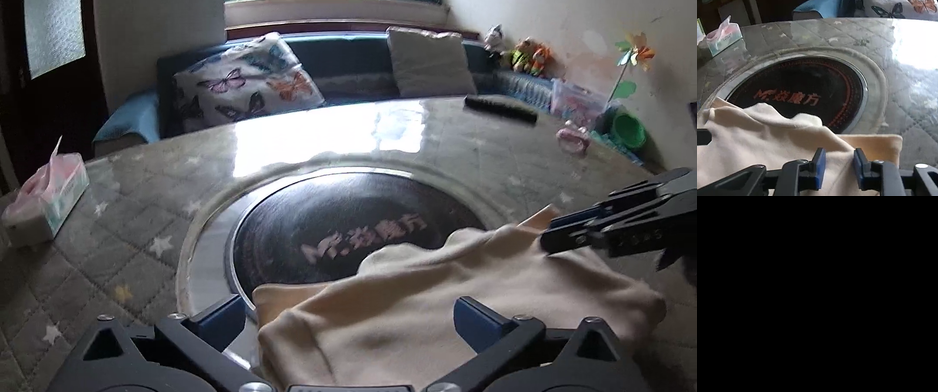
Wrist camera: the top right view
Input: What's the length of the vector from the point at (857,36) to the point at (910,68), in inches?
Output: 6.5in
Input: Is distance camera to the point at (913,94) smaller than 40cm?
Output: Yes
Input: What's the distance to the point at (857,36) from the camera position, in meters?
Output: 0.409m
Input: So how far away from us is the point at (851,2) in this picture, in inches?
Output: 60.1in
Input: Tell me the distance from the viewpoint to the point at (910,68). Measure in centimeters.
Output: 28.3cm
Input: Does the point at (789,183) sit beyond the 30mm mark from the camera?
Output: Yes
